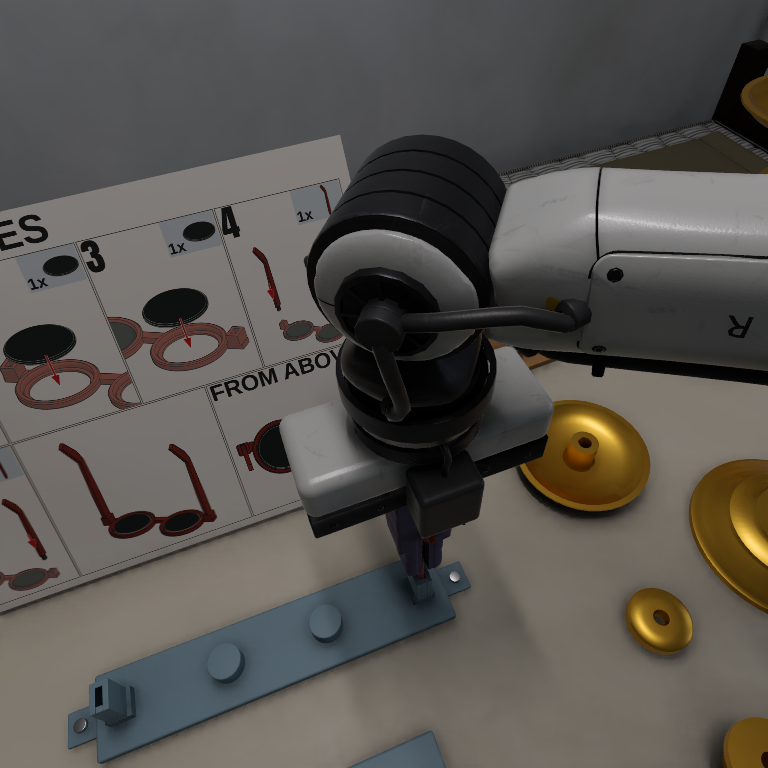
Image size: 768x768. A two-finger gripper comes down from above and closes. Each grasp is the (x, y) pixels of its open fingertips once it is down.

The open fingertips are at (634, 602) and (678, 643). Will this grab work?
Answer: No

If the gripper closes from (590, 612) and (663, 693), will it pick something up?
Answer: No

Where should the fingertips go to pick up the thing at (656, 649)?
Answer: [[620, 586], [694, 661]]

